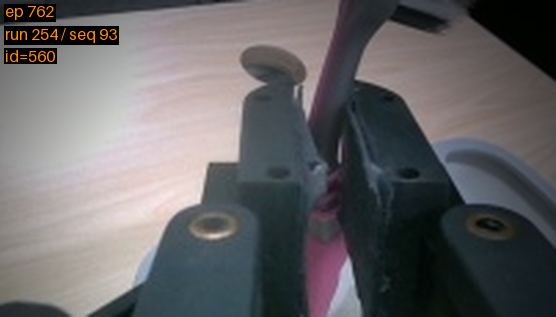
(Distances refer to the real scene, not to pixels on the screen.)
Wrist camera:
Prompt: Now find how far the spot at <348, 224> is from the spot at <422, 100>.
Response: 36.6 cm

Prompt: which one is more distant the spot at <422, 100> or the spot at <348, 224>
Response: The spot at <422, 100>

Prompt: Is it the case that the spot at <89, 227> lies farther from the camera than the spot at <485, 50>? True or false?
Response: False

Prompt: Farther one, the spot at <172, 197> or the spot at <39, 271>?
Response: The spot at <172, 197>

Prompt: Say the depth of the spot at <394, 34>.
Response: 50.8 cm

